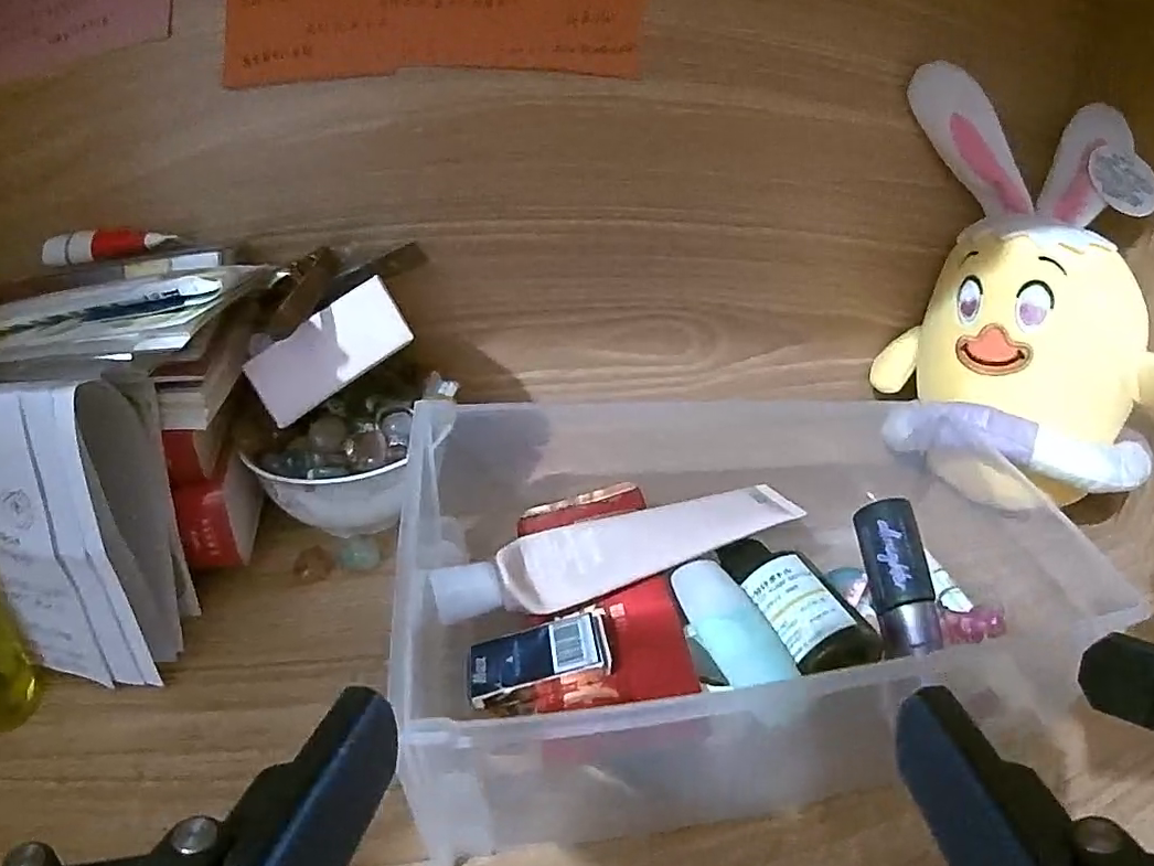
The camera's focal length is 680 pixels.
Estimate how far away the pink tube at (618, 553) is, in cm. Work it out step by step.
Physical span ≈ 2.8 cm
Edges: (609, 516), (626, 585)
Apparent span = √((626 - 609)² + (585 - 516)²) = 71 px
Distance = focal length · physical span / apparent span = 680 · 2.8 / 71 = 26.8 cm
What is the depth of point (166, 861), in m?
0.061
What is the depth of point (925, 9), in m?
0.301
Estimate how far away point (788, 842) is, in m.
0.204
